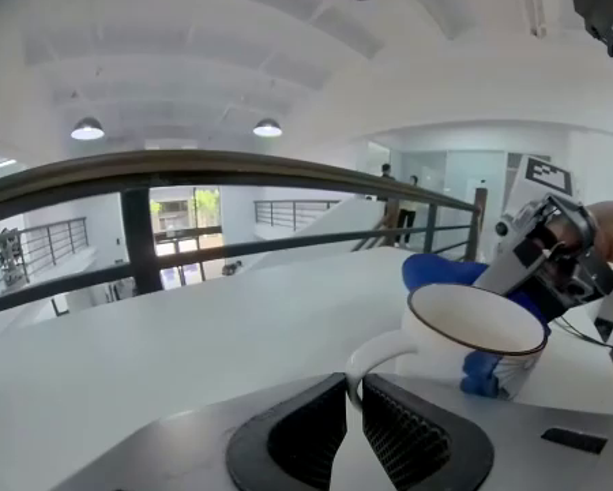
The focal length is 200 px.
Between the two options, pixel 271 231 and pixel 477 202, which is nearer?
pixel 477 202

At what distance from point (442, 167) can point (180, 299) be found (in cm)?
569.1

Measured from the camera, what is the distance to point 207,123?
559.3 cm

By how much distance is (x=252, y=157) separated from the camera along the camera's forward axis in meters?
0.556

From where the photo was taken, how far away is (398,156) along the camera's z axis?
5.119 m

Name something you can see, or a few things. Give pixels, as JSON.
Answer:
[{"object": "mug", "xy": [477, 334]}]

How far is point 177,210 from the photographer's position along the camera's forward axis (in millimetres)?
6636

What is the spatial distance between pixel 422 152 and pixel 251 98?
4546mm

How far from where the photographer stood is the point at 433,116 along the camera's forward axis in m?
2.638

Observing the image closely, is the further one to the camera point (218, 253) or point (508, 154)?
point (508, 154)

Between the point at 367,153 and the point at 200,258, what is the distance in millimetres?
4649

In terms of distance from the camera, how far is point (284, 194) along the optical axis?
257.39 inches

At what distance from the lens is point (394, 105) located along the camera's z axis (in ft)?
10.301

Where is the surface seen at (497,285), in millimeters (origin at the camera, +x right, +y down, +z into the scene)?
(154, 29, 120)

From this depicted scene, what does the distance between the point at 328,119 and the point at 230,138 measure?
355.1 centimetres

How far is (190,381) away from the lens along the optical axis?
0.573 ft

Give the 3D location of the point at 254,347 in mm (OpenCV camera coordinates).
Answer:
(-67, 119, 230)

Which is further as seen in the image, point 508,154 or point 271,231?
point 271,231
